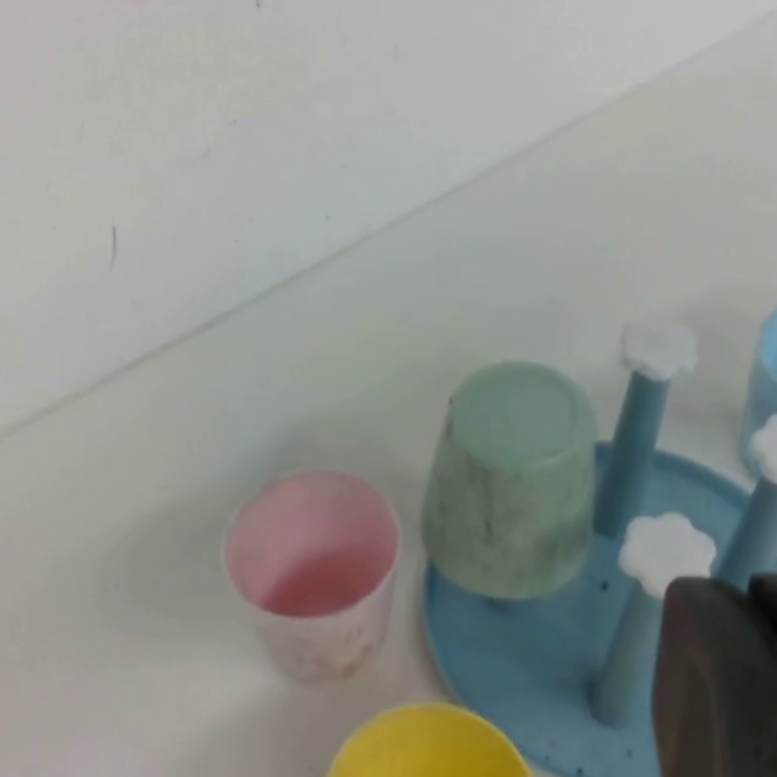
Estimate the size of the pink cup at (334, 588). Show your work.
Actual size: about 9.6 cm
Edge pixels: (278, 480), (370, 658)
Apparent size = sqrt((370 - 278)^2 + (658 - 480)^2) = 200 px
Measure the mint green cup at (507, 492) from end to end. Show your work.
Actual size: about 10.0 cm
Edge pixels: (502, 598), (515, 362)
Apparent size = sqrt((515 - 502)^2 + (598 - 362)^2) = 236 px
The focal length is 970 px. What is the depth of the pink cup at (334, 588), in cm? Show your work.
Depth = focal length * actual size / apparent size = 970 * 9.6 / 200 = 46.6 cm
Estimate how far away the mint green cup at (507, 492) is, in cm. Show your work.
Depth = focal length * actual size / apparent size = 970 * 10.0 / 236 = 41.1 cm
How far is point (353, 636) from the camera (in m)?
0.439
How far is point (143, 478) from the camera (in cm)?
57.0
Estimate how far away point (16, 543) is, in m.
0.546
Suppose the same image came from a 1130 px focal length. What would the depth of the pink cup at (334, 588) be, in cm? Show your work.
Depth = focal length * actual size / apparent size = 1130 * 9.6 / 200 = 54.2 cm
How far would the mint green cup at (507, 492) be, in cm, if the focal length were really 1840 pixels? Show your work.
Depth = focal length * actual size / apparent size = 1840 * 10.0 / 236 = 78.0 cm
